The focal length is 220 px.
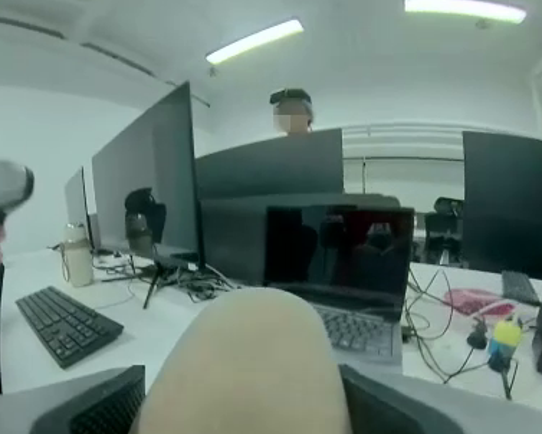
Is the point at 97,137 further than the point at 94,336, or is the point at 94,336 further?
the point at 97,137

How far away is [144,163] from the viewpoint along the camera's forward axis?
473 mm

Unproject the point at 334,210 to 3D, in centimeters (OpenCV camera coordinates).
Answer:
(13.2, -1.5, 45.9)

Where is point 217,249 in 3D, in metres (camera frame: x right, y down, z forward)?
(-0.156, 0.093, 0.622)

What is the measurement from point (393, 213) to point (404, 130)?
9.396ft

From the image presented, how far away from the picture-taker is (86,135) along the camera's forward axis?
85.62 inches

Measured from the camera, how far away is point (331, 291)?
0.45 meters

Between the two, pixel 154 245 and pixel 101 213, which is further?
pixel 101 213

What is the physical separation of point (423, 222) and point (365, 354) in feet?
9.93

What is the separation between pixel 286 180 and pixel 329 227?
1.072 feet

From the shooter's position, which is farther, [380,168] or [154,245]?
[380,168]

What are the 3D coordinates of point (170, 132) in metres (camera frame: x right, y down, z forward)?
(-0.197, -0.179, 0.413)

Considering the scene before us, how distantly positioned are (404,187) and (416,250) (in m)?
1.08

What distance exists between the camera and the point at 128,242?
1.858 feet

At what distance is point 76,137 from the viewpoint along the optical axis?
2.06 metres

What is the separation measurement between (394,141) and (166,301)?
129.87 inches

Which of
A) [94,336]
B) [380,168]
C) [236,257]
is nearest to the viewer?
[94,336]

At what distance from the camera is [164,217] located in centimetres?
44.9

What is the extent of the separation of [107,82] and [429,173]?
4632 millimetres

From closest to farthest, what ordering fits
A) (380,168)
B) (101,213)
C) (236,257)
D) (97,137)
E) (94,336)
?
(94,336) → (236,257) → (101,213) → (97,137) → (380,168)

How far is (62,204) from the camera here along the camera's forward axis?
185.5 centimetres

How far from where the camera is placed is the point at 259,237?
1.833 ft

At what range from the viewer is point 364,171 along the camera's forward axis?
332.7 cm
